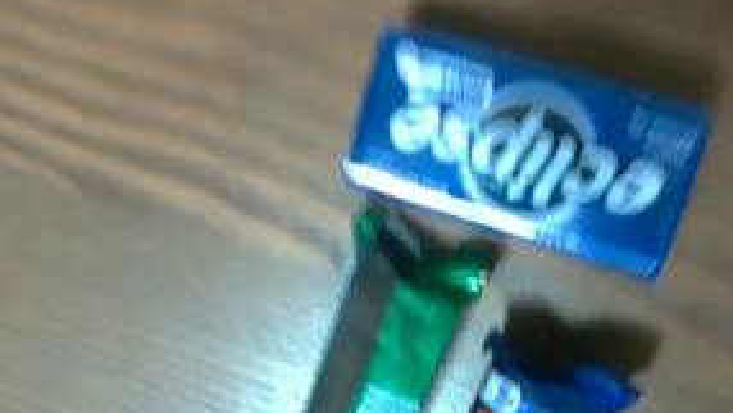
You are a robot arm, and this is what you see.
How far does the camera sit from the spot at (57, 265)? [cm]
Looks like 24.6cm.
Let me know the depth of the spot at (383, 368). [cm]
20.1cm from the camera.
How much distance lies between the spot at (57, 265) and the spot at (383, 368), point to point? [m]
Just about 0.106m.
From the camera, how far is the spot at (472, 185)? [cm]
19.1cm.
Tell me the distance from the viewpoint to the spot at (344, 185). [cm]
22.2cm from the camera.
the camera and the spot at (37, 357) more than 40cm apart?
no
